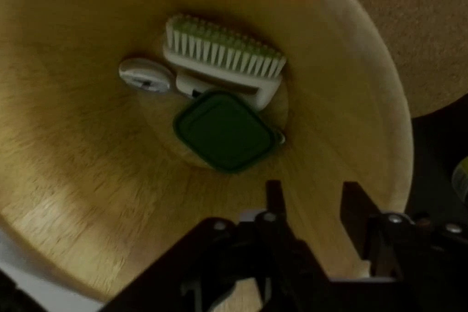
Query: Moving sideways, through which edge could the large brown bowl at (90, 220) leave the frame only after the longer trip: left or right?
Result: Right.
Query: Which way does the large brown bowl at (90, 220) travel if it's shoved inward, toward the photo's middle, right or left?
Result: Right.
